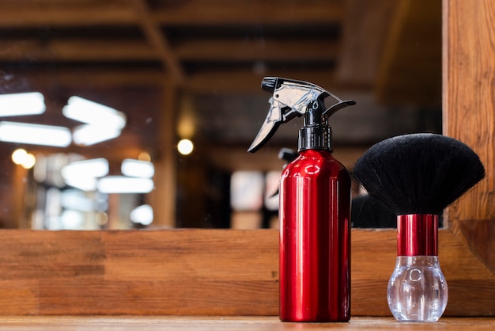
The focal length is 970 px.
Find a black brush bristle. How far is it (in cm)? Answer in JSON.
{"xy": [418, 173], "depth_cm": 86.8}
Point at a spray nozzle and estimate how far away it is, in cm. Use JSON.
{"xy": [292, 104], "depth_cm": 92.1}
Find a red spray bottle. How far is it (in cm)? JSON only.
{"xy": [310, 208], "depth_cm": 87.9}
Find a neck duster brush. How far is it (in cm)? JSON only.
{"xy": [418, 211], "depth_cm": 87.5}
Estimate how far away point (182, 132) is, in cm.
115.2
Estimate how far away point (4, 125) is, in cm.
116.8
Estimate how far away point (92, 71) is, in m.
1.160
